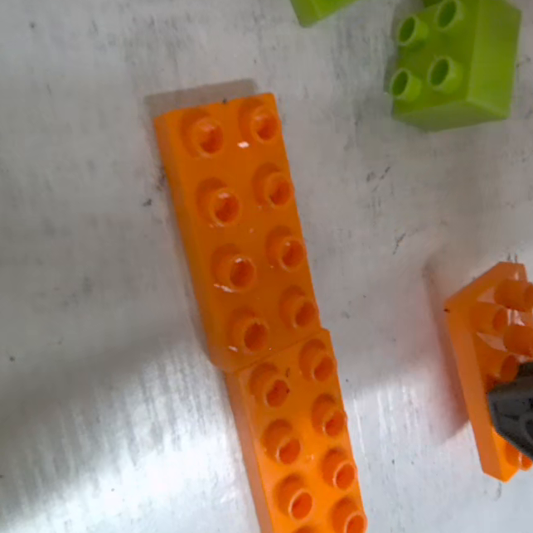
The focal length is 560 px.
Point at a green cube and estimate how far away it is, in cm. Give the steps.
Pixel: (453, 81)
Opposite edges: (399, 53), (516, 64)
Size in pixels = sqrt((516 - 399)^2 + (64 - 53)^2) = 118 px
Real size: about 3.5 cm
Distance = focal length * real size / size in pixels = 560 * 3.5 / 118 = 16.6 cm
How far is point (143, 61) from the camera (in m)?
0.135
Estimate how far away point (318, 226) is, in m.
0.166
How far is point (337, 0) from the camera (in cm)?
15.3
